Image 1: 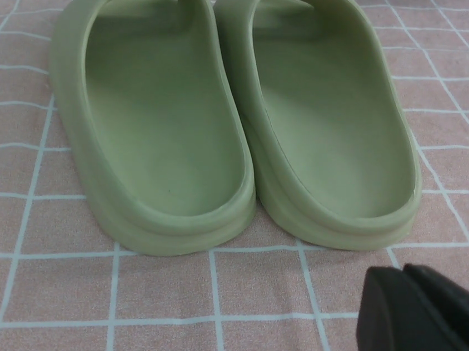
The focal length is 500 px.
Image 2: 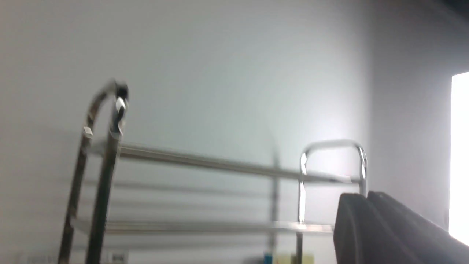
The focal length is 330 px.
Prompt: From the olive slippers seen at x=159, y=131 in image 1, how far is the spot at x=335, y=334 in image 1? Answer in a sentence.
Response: It comes to 0.148 m.

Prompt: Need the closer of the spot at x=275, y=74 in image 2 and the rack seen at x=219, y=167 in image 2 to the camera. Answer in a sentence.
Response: The nearer one is the rack seen at x=219, y=167 in image 2.

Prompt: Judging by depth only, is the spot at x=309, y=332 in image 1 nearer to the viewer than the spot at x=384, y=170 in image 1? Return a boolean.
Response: true

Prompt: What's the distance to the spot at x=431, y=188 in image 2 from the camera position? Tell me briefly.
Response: 1.570 m from the camera.

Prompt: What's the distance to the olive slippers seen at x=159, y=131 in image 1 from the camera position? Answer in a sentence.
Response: That's 0.295 m.

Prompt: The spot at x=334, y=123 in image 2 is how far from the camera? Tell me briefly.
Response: Close to 1.267 m.

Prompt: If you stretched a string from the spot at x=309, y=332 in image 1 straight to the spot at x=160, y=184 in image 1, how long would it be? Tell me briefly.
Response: approx 0.106 m

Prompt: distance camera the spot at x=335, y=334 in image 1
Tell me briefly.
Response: Looks like 0.232 m.

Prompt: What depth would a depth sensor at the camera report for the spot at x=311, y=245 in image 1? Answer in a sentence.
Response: Its depth is about 0.269 m.

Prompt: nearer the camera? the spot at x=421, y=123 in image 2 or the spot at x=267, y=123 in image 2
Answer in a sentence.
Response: The spot at x=267, y=123 in image 2 is closer to the camera.

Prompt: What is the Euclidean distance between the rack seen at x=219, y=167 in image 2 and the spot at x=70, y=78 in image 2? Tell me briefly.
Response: Straight line: 0.389 m.

